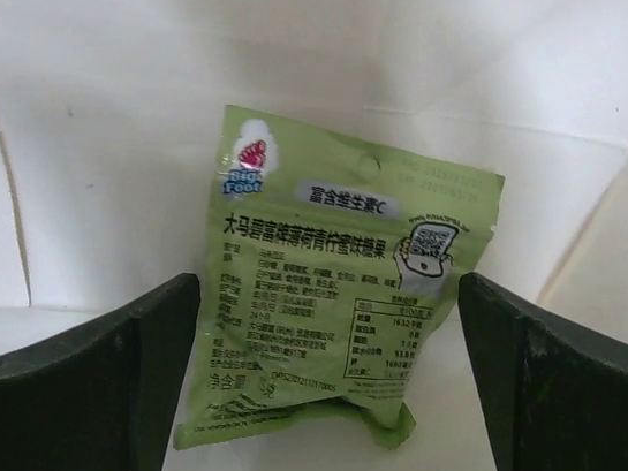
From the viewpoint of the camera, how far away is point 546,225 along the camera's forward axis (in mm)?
175

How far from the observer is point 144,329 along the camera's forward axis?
0.107m

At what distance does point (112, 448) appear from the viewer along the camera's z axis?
0.092 m

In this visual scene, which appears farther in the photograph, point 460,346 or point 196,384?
point 460,346

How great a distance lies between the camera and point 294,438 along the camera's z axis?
15.8 cm

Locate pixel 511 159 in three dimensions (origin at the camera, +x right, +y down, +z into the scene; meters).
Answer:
(0.076, -0.029, 0.172)

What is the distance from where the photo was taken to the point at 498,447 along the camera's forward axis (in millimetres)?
113

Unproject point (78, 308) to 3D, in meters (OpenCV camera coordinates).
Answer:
(-0.076, 0.024, 0.149)

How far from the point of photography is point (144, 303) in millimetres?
115

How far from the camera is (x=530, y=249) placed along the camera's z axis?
0.174 meters

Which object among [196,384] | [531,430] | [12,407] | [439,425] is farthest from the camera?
[439,425]

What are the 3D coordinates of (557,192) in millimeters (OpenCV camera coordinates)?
(97, -17, 176)

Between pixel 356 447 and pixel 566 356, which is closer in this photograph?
pixel 566 356

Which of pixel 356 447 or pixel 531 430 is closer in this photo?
pixel 531 430

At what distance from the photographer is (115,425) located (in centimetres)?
9.3

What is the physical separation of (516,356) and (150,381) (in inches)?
3.40

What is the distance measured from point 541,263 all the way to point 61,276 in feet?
0.568

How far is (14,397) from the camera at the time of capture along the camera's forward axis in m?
0.064

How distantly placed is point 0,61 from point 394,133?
129 millimetres

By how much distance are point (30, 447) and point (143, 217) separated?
3.71 inches

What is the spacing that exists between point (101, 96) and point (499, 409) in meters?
0.151

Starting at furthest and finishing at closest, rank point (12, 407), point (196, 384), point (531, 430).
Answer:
1. point (196, 384)
2. point (531, 430)
3. point (12, 407)

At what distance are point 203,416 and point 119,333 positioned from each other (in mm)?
57
